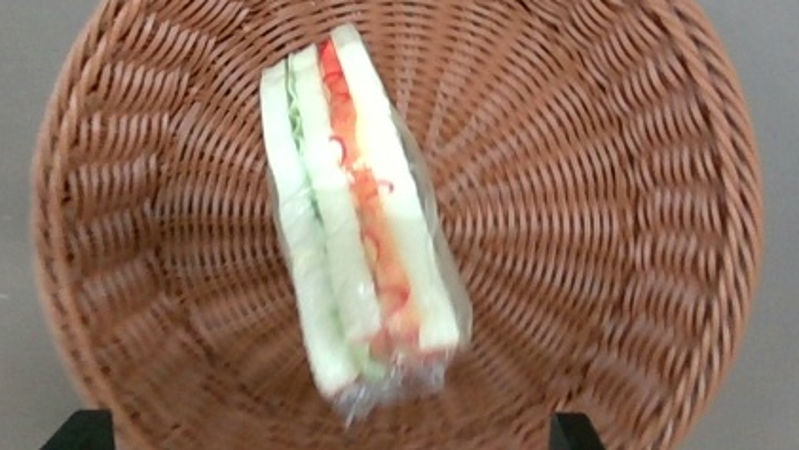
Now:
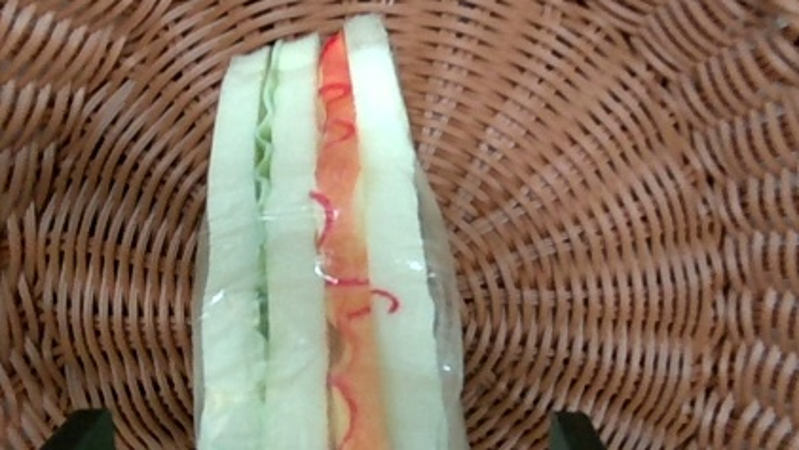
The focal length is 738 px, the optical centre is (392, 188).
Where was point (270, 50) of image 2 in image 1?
[286, 60]
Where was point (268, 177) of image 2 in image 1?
[302, 135]
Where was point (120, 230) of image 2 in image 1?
[209, 204]
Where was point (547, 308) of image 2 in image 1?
[506, 196]
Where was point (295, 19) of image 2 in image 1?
[297, 38]
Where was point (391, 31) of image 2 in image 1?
[362, 32]
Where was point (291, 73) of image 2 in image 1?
[302, 71]
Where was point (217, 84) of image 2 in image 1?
[255, 90]
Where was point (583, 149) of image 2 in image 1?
[508, 84]
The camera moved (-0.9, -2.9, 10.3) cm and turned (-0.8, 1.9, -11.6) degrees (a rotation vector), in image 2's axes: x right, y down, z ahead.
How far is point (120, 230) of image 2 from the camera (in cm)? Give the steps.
Match in image 1: (209, 204)
Lens distortion: small
Corrected for the turn = (209, 204) rotated by (0.8, -1.9, 11.6) degrees = (185, 154)
Parallax in y = 154 - 230 = -76 px
Pixels from centre = 154 - 188 = -34 px
Depth = (focal length * move down - pixels from centre * move ahead) / parallax = (738 * (-2.9) - (-34) * 10.3) / (-76) = (-2140.2 - (-350.2)) / (-76) = -1790 / (-76) = 23.6 cm
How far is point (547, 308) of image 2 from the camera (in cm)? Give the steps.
Match in image 1: (506, 196)
Lens distortion: small
Corrected for the turn = (506, 196) rotated by (0.8, -1.9, 11.6) degrees = (478, 206)
Parallax in y = 206 - 308 = -102 px
Pixels from centre = 206 - 188 = 18 px
Depth = (focal length * move down - pixels from centre * move ahead) / parallax = (738 * (-2.9) - 18 * 10.3) / (-102) = (-2140.2 - 185.4) / (-102) = -2325.6 / (-102) = 22.8 cm
